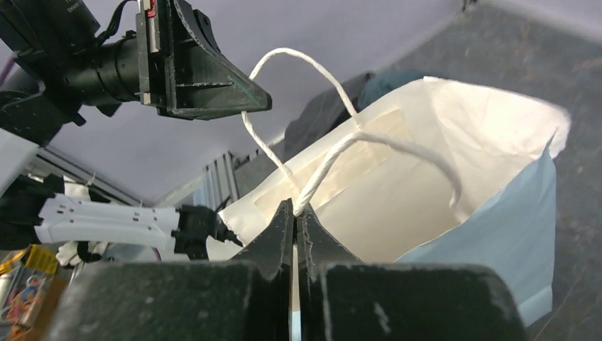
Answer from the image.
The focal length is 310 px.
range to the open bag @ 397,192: 10 in
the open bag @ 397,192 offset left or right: right by 3 in
